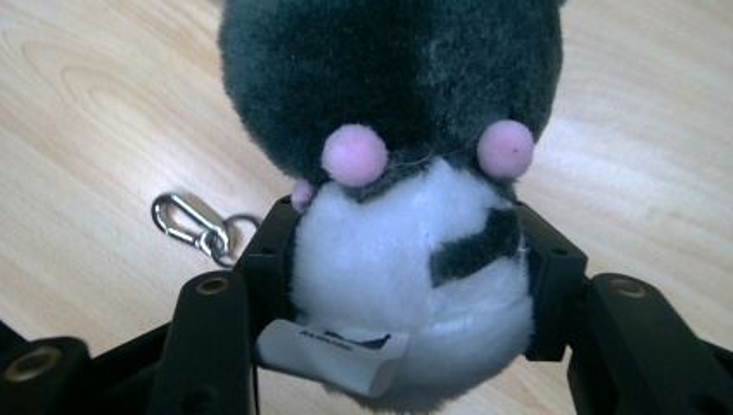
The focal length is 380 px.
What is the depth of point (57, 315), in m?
0.21
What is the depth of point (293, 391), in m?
0.20
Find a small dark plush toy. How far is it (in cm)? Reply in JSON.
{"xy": [389, 92], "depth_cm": 5.4}
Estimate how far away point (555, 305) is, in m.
0.07
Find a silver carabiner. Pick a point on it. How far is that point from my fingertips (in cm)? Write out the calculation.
Where the fingertips would meet: at (395, 236), depth ≈ 11.2 cm
Silver carabiner: at (210, 241), depth ≈ 20.2 cm
Forward = object depth - fingertip depth = 20.2 - 11.2 = 9.0 cm
Right of the fingertips ≈ -9.2 cm
Down from the fingertips ≈ 0.9 cm
Distance = sqrt(forward^2 + right^2 + down^2) = sqrt(9.0^2 + (-9.2)^2 + 0.9^2) = 12.9 cm
